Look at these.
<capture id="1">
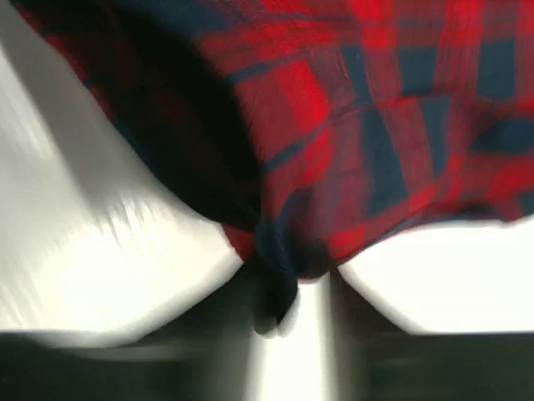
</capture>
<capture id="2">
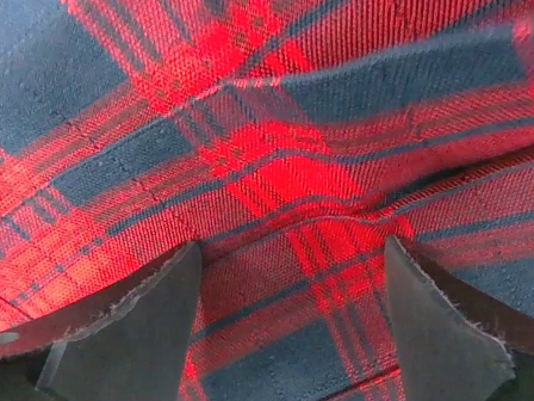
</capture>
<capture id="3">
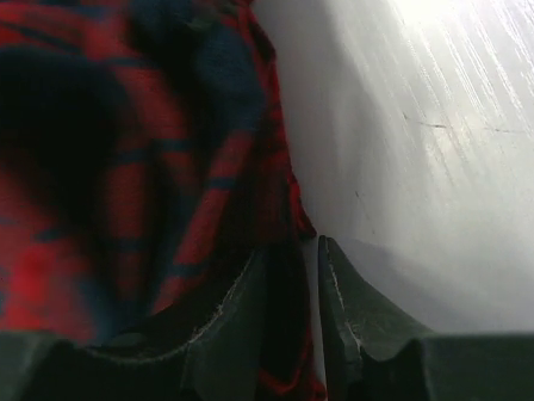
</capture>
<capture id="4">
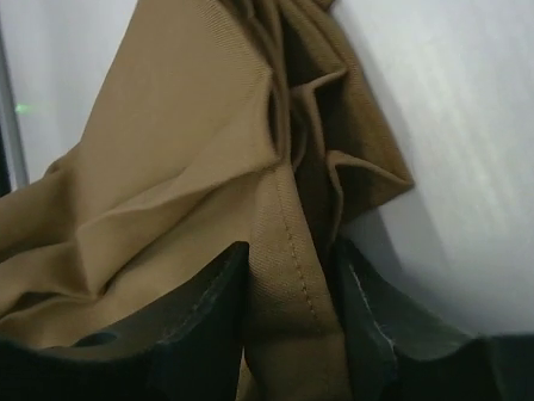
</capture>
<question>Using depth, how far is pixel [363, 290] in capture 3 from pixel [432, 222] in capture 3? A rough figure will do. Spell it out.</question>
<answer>four centimetres</answer>
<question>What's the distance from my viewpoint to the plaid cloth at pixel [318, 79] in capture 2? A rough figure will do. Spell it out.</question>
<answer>twelve centimetres</answer>
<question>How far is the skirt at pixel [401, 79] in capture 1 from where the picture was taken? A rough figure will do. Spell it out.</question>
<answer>twenty-five centimetres</answer>
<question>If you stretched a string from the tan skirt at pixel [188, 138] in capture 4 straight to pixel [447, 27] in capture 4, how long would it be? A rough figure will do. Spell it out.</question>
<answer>ten centimetres</answer>
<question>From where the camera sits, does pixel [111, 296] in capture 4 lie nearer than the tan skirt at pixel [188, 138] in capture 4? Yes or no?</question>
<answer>no</answer>
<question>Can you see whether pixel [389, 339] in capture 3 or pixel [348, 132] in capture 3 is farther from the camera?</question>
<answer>pixel [348, 132] in capture 3</answer>
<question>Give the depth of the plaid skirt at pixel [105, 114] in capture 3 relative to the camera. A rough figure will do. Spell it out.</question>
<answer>fourteen centimetres</answer>
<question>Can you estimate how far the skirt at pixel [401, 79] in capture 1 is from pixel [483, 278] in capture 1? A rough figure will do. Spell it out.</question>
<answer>twenty-one centimetres</answer>
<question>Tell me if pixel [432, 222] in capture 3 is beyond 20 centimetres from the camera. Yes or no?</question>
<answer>no</answer>
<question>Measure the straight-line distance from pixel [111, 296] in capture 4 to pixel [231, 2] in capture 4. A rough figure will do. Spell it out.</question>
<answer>fifteen centimetres</answer>
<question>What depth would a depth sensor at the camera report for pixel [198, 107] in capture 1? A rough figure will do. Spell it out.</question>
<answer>eighteen centimetres</answer>
